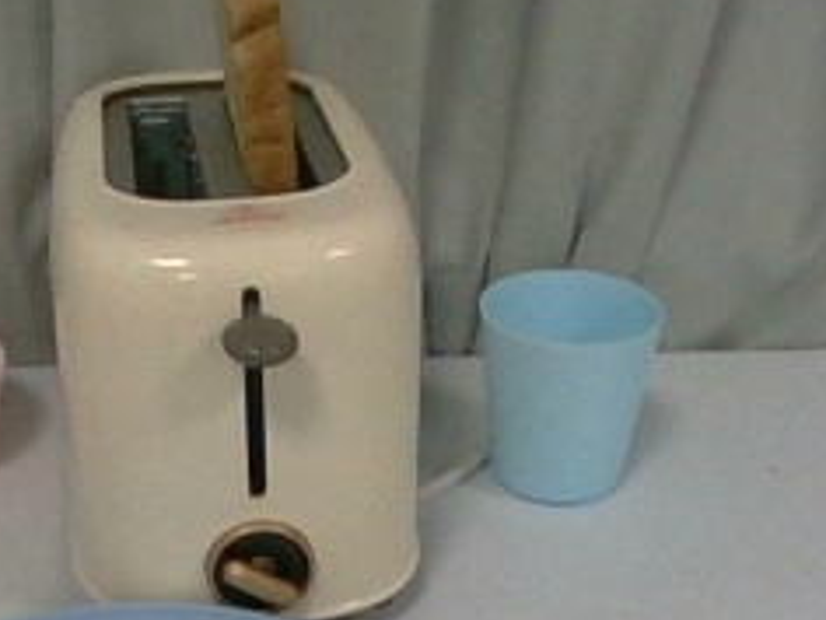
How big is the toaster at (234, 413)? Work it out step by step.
True size ≈ 18.7 cm
Endpoints: (234, 131), (234, 604)
Apparent size = 604 - 131 = 473 px
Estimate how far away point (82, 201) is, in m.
0.49
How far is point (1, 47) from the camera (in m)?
0.61
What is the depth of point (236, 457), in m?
0.48
